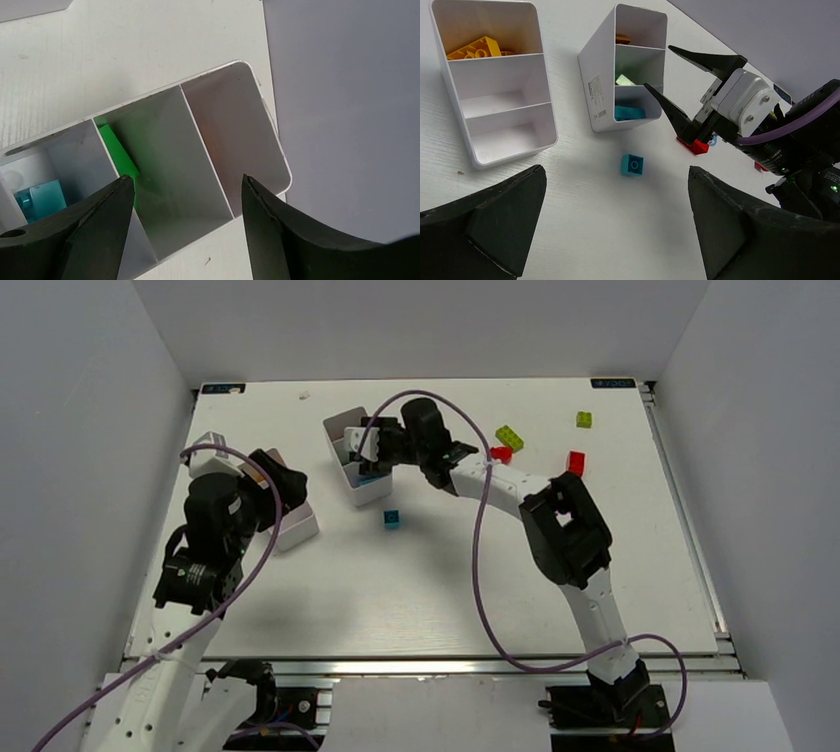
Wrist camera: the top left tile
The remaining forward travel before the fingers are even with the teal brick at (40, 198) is 10 millimetres.
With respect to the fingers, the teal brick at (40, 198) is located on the left.
